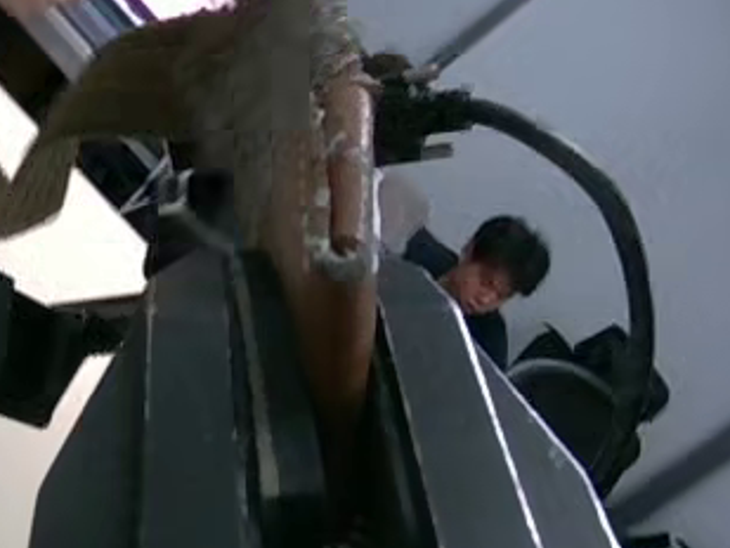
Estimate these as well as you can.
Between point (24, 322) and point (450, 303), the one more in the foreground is point (450, 303).
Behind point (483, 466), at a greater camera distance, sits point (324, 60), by 0.022 meters.
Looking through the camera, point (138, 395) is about 0.065 meters away.
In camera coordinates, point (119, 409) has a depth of 0.065 meters.
